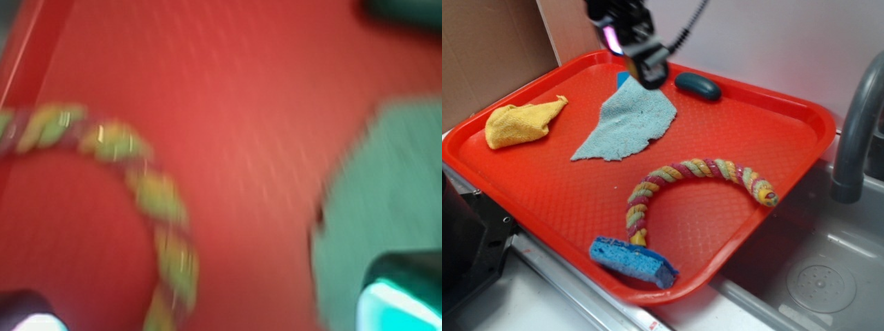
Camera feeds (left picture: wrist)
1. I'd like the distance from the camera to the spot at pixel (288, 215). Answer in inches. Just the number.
7.1
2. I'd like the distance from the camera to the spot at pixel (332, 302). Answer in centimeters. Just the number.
17.7
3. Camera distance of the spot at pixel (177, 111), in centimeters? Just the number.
18.7
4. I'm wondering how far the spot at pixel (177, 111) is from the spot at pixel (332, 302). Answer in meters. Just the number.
0.113
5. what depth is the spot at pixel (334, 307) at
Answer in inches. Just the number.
6.9
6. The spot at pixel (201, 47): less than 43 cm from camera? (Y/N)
Y
